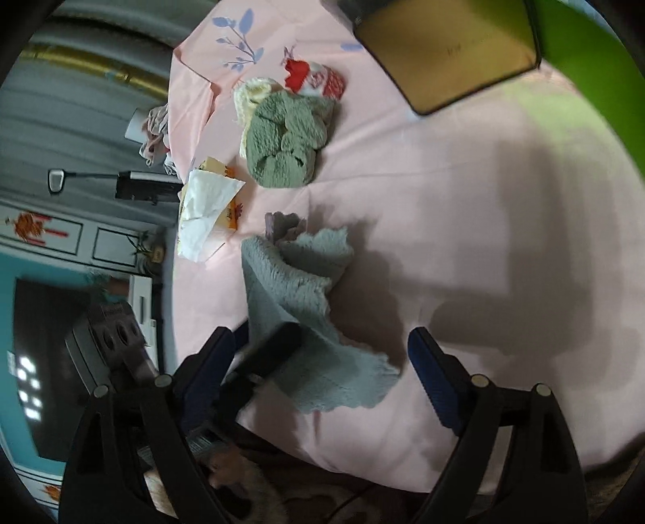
which is nearer, point <273, 446> or point <273, 369>
point <273, 369>
What's the distance to point <440, 151> from the camera position, in inches? A rough figure will do. Leave out the unit.
5
Tell me if point <512, 387> is beyond 1 in from the camera.
yes
Hey, which is nearer the camera, point <498, 88> or point <326, 191>?
point <498, 88>
Let me know the depth of point <187, 285>. [inches] A rough figure will do. Leave out the unit.
15
Determine the distance from point <326, 191> to point <512, 387>. [inches] A rough figure will do. Leave out the unit.
7
What's the straight distance from point <187, 285> over to point <273, 369>, in inches? A rough figure will do. Leave out the unit.
13
